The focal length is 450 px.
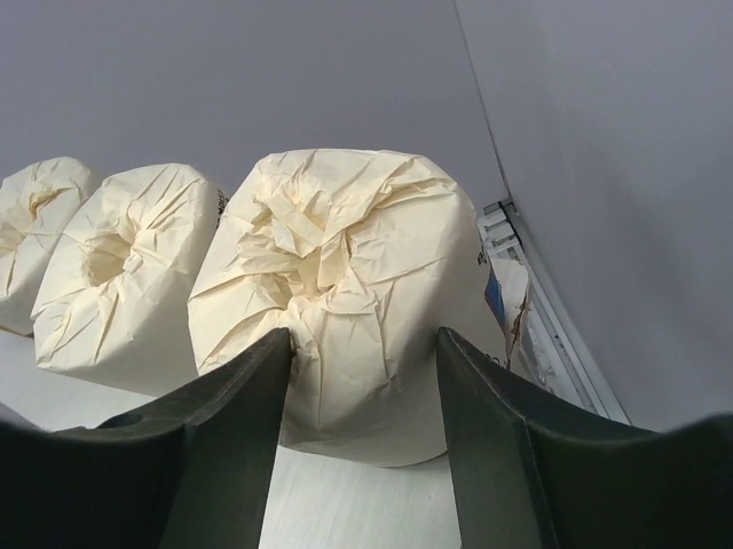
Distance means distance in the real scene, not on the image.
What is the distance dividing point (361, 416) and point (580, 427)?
80mm

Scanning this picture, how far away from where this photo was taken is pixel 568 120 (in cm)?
24.1

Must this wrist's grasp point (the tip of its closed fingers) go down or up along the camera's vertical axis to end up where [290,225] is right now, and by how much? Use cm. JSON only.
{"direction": "up", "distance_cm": 3.9}

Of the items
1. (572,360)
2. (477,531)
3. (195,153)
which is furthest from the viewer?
(572,360)

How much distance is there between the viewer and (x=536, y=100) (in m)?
0.29

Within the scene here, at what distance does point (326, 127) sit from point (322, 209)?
0.38 meters

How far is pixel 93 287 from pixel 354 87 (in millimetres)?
357

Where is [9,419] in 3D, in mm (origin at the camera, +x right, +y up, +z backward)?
(-301, -118, -374)

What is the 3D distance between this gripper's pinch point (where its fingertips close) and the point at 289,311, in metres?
0.03

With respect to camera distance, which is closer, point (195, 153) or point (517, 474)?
point (517, 474)

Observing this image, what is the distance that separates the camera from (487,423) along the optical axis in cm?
8.5

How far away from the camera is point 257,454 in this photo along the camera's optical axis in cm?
10.3

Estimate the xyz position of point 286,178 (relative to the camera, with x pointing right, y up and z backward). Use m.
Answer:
(-0.031, 0.038, -0.172)

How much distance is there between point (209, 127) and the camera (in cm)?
48.8

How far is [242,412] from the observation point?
91mm

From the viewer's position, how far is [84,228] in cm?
23.5

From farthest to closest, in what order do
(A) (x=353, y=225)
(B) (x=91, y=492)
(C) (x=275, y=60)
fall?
1. (C) (x=275, y=60)
2. (A) (x=353, y=225)
3. (B) (x=91, y=492)

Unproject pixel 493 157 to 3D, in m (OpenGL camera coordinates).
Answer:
(0.169, 0.164, -0.601)

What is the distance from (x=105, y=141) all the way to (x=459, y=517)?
52.0cm

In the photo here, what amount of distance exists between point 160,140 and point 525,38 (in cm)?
39.4

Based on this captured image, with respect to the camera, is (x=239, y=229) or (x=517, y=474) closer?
(x=517, y=474)

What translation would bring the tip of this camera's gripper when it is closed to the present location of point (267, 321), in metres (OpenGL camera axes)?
(-0.033, 0.004, -0.006)

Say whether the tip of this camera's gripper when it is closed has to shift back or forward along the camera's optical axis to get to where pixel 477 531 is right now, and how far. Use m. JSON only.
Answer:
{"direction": "back", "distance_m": 0.055}

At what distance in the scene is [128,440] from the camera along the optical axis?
4.9 cm

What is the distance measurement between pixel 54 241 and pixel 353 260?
19.8cm

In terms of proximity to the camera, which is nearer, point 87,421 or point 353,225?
point 353,225

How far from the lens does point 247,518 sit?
96mm
